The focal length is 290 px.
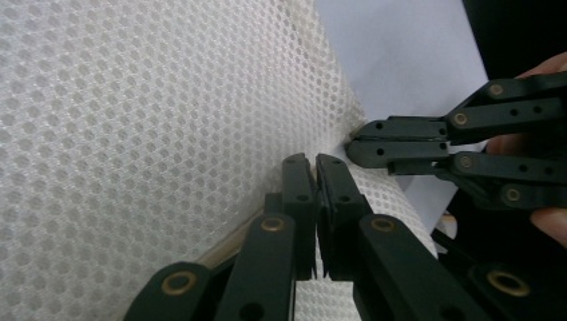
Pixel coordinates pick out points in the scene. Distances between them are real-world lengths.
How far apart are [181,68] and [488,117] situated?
0.444ft

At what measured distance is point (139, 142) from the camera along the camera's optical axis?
9.6cm

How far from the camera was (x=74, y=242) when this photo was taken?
0.082m

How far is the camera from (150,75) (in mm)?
101

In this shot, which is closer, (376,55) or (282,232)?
(282,232)

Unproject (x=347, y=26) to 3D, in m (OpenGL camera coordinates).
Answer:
(0.040, 0.083, -0.180)

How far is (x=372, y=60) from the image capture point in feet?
0.617

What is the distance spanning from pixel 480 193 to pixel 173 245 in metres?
0.131

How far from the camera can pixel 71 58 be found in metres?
0.089

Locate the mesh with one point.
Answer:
(133,134)

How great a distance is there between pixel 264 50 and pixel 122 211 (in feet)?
0.288

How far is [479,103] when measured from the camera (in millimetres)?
139

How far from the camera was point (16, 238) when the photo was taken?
76 millimetres

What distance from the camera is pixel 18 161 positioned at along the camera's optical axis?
0.078 meters

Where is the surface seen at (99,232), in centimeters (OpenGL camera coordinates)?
(-5.5, -2.2, -8.6)

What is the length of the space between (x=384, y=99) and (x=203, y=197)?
13.8 centimetres

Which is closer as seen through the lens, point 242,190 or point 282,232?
point 282,232

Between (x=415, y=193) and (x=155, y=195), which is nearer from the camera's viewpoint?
(x=155, y=195)
